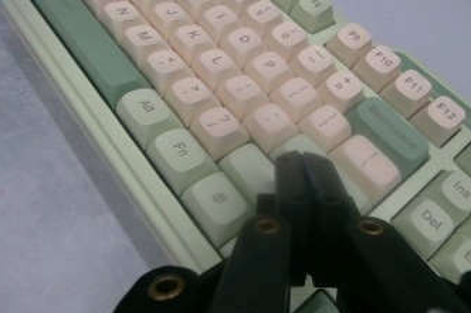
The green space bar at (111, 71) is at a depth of twelve centimetres.
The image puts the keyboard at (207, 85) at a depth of thirteen centimetres.
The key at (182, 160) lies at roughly eleven centimetres from the camera.
